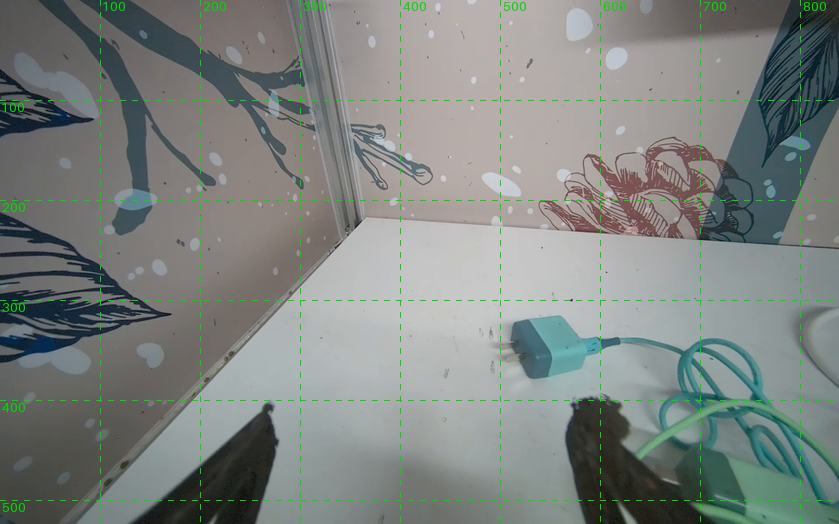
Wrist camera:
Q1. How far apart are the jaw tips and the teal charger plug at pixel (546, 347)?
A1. Roughly 6.8 inches.

